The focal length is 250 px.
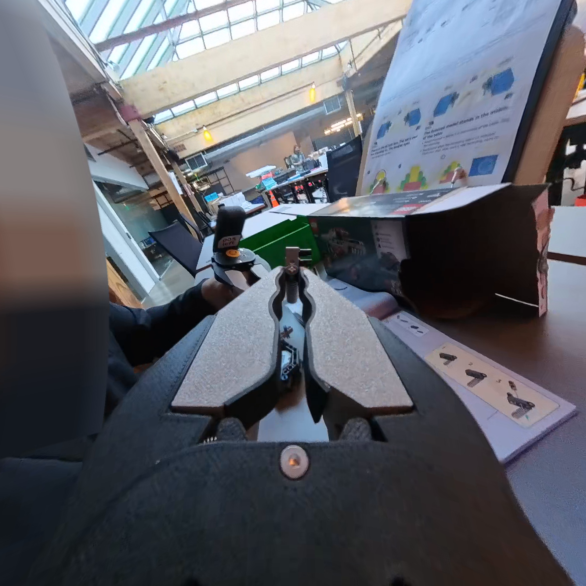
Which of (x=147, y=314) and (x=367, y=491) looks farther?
(x=147, y=314)

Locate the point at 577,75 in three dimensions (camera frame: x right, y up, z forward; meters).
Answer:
(0.288, 0.220, 0.249)

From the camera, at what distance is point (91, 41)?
11.665 feet

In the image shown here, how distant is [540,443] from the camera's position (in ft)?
0.585

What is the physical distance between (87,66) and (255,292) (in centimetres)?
488.6

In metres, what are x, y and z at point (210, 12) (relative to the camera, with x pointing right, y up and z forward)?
(-1.301, 4.410, 3.859)

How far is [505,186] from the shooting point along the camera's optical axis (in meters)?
0.239

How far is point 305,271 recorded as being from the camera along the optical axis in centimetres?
12.7

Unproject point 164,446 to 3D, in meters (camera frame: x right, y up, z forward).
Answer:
(-0.029, -0.035, 0.056)

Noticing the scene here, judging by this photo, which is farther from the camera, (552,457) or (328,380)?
(552,457)

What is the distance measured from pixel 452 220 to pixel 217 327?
301 millimetres

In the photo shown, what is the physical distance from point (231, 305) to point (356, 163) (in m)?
1.839

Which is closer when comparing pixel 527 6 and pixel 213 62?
pixel 527 6

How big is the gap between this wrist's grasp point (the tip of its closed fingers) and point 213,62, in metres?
5.797

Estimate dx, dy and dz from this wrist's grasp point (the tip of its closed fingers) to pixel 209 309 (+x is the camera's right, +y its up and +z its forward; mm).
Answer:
(-166, -46, 338)

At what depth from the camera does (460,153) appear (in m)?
0.349

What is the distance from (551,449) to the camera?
0.569ft

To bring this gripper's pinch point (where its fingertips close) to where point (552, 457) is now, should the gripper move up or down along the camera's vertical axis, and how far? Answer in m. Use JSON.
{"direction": "down", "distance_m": 0.127}

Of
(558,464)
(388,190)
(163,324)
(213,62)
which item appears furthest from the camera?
(213,62)

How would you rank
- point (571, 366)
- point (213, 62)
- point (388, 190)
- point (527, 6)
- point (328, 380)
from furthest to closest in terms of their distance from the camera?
point (213, 62)
point (388, 190)
point (527, 6)
point (571, 366)
point (328, 380)

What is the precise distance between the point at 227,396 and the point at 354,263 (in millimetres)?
386

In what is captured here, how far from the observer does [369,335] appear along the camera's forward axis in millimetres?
87

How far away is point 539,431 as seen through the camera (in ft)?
0.600

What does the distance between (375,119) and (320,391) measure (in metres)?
0.606

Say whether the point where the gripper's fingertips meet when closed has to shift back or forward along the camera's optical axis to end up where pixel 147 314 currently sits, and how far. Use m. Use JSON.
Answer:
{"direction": "forward", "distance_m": 0.371}

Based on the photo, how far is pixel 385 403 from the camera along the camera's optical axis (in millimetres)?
65

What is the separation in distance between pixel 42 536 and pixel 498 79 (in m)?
0.667
